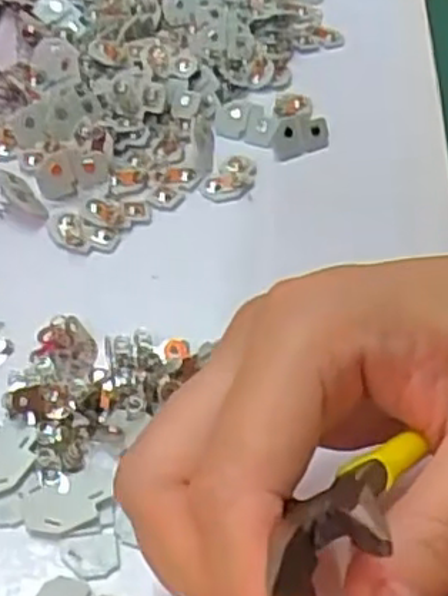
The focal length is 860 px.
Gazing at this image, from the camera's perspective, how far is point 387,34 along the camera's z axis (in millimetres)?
421

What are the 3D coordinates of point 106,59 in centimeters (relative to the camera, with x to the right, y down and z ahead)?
(-5.0, -10.2, 37.3)

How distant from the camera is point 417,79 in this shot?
40.0 centimetres

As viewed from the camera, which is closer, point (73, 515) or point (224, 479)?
point (224, 479)

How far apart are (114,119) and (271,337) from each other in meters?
0.21

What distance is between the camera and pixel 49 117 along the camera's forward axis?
1.145 feet

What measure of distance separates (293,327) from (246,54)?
9.67 inches

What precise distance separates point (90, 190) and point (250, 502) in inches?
7.90

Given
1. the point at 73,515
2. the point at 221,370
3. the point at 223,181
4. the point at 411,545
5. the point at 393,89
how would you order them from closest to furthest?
the point at 411,545 < the point at 221,370 < the point at 73,515 < the point at 223,181 < the point at 393,89

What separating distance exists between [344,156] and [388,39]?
0.09 meters

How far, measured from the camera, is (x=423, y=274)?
0.599 feet

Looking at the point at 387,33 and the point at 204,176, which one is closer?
the point at 204,176

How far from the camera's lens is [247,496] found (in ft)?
0.51

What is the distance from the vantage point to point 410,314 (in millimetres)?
176

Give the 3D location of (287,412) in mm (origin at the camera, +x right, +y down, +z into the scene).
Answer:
(12, 22, 162)

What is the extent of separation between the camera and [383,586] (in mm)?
152

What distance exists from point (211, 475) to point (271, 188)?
0.21 metres

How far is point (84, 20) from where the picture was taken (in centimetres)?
40.1

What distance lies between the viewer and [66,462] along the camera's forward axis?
259mm

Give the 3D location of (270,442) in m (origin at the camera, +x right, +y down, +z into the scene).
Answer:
(0.009, 0.027, 0.159)

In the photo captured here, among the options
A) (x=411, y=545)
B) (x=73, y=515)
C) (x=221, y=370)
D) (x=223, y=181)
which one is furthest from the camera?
(x=223, y=181)

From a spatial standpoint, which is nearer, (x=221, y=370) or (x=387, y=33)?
(x=221, y=370)

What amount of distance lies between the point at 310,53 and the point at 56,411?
223 mm
